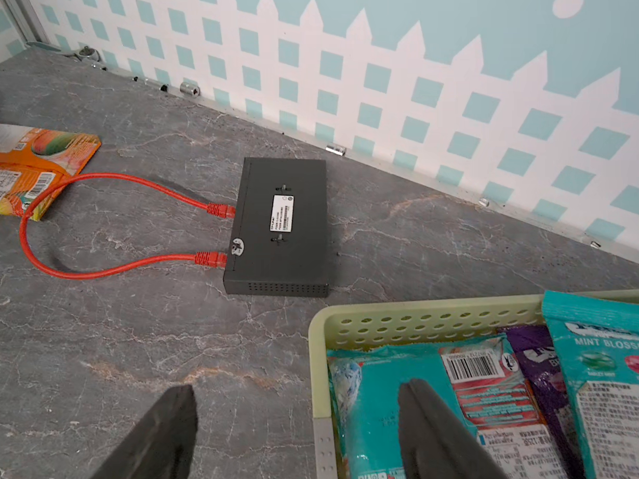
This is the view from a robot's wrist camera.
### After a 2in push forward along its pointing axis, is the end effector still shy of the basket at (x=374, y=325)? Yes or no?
Yes

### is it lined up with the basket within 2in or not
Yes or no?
No

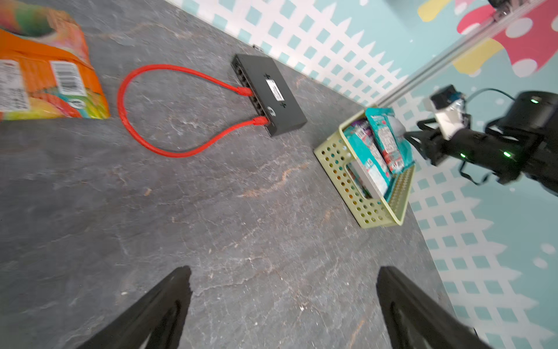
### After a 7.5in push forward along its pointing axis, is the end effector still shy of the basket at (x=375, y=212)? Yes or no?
Yes

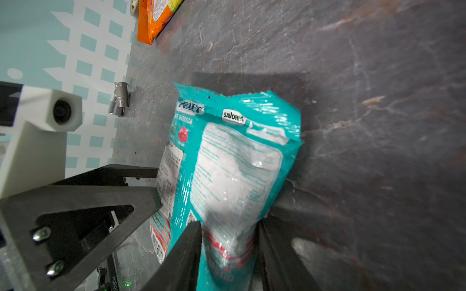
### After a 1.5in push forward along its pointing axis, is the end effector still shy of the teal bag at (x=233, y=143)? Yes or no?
No

